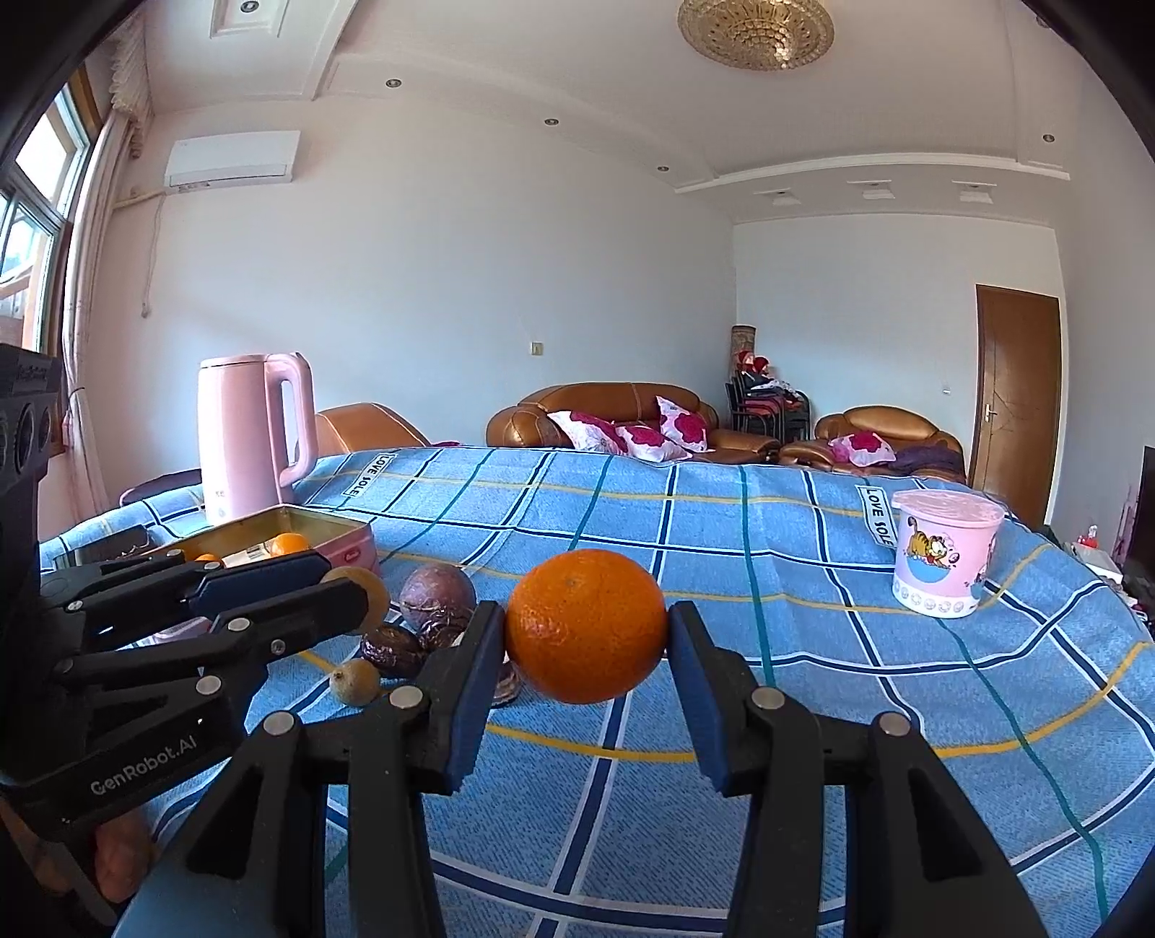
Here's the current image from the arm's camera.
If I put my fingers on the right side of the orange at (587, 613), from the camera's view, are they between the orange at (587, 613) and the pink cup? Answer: Yes.
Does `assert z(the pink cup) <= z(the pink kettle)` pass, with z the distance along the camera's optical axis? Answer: Yes.
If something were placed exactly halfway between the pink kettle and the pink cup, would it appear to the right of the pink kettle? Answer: Yes.
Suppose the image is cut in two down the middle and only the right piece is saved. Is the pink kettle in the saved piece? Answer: No.
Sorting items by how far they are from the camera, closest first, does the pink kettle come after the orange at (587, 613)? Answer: Yes.
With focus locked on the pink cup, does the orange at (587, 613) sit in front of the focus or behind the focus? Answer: In front of the focus.
